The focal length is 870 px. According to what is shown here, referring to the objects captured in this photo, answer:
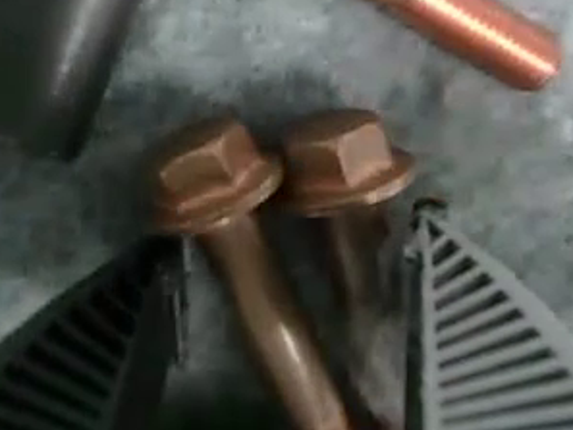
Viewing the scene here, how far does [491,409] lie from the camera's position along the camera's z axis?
0.301 feet

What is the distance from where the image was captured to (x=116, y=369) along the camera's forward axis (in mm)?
102

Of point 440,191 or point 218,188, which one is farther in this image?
point 440,191

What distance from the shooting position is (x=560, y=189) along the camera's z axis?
5.33 inches

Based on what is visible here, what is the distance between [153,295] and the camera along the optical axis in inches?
4.43

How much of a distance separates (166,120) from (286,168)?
0.018 metres

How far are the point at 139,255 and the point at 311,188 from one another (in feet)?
0.082

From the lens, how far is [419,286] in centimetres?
11.0

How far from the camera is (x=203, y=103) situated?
0.121m

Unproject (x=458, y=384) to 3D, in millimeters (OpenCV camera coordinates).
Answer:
(18, 18, 95)

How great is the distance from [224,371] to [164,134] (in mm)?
36

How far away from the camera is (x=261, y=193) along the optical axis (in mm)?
112

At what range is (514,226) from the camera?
13.5cm

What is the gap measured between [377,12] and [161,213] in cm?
4.3

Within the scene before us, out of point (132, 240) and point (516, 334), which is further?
point (132, 240)

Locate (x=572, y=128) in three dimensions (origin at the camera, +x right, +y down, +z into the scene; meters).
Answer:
(0.043, -0.013, 0.134)

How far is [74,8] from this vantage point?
0.339ft

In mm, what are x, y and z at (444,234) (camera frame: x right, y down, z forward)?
(21, 2, 117)

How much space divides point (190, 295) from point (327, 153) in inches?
1.18

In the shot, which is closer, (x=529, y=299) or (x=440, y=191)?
(x=529, y=299)

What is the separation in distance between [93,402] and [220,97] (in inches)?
1.82
